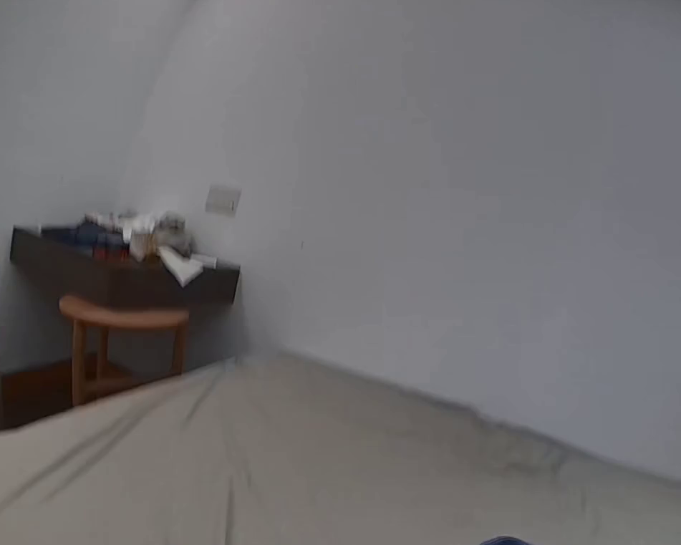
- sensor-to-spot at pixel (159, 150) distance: 1.95 m.
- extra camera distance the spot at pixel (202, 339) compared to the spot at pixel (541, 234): 0.54 m.
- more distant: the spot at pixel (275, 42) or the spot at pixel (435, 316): The spot at pixel (275, 42).
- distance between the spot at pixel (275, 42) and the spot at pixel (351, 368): 1.47 m.
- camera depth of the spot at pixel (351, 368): 1.47 m.
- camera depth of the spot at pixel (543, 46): 1.27 m.
